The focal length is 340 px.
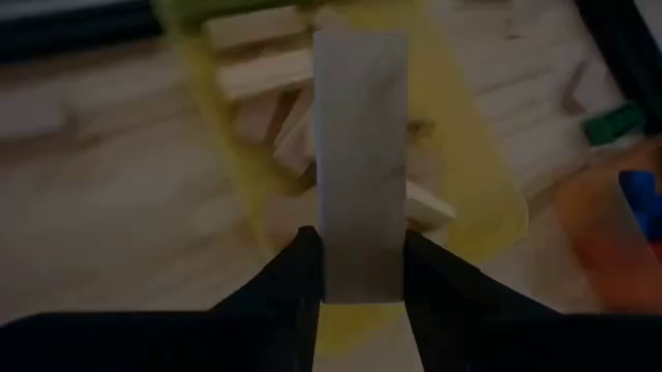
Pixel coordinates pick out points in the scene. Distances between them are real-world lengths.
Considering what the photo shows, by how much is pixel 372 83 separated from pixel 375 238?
0.04 meters

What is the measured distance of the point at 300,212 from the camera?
223 millimetres

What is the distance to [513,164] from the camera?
34.1cm

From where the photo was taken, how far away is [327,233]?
0.10 meters

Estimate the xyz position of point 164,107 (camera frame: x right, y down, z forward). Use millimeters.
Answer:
(-124, -60, 246)

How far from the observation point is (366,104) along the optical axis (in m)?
0.09

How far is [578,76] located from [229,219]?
433 millimetres

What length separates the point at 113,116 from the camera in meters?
0.23

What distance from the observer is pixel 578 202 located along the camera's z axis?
1.062ft

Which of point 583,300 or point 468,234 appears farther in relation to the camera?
point 583,300

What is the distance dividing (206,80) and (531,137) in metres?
0.33

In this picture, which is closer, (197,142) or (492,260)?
(197,142)

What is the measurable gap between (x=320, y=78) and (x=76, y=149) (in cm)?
21.6

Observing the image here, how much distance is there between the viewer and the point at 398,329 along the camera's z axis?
0.876 feet

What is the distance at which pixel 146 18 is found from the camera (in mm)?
241

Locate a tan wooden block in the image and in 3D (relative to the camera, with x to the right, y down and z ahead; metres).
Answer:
(360,165), at (0.007, -0.006, 0.092)

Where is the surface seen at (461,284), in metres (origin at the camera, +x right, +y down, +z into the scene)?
(0.027, 0.020, 0.069)

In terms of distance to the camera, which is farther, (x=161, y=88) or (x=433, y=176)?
(x=433, y=176)
